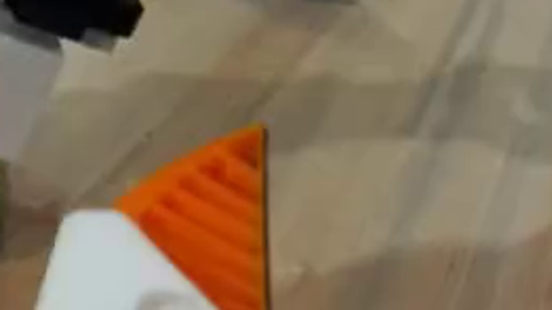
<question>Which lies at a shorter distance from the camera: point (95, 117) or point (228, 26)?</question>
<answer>point (95, 117)</answer>
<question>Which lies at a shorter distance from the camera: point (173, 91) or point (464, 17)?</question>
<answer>point (173, 91)</answer>
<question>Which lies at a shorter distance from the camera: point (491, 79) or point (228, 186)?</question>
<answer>point (228, 186)</answer>
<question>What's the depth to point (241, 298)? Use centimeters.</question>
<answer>15.0cm</answer>
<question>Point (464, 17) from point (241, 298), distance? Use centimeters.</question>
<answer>50.2cm</answer>
